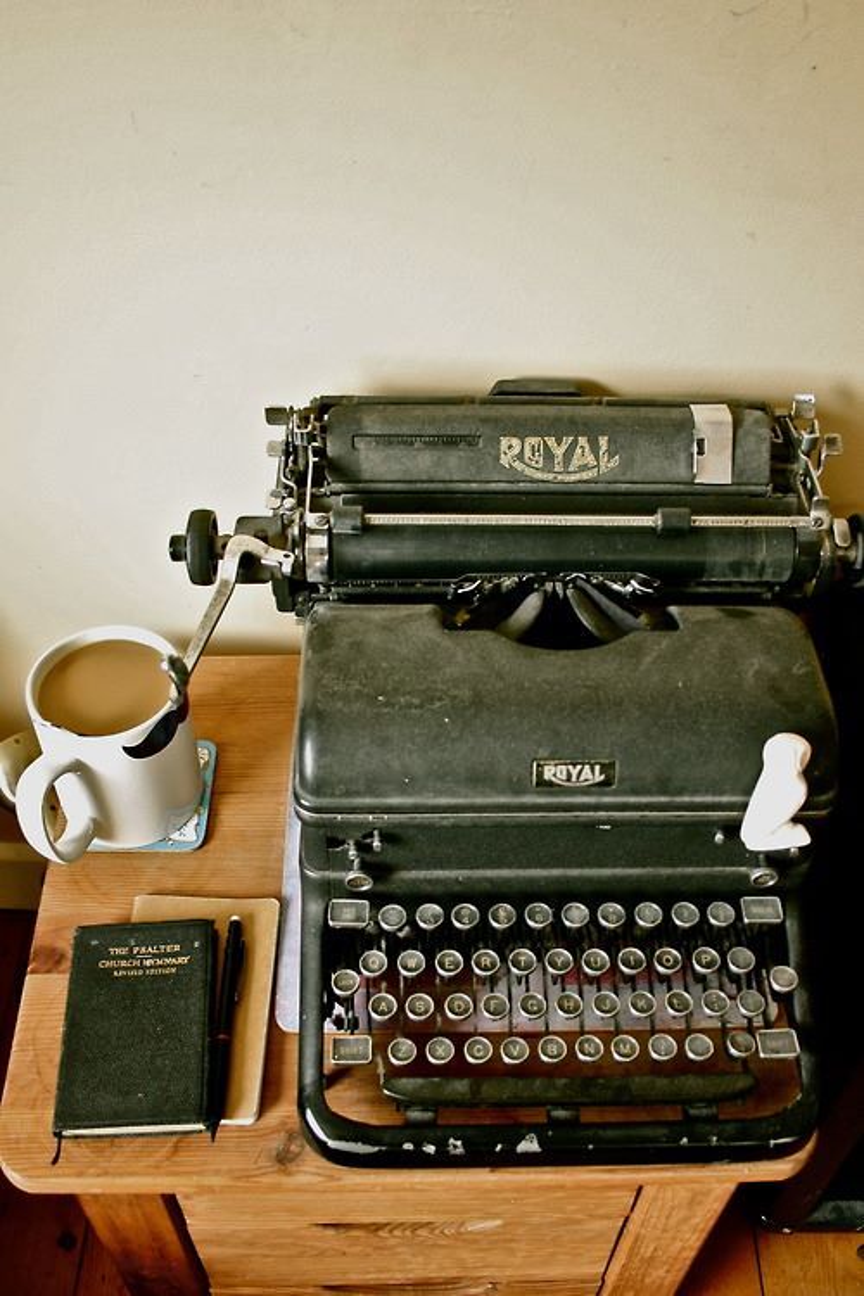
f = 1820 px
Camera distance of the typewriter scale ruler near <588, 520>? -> 989 mm
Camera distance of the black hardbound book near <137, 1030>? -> 983 mm
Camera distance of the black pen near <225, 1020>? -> 1002 mm
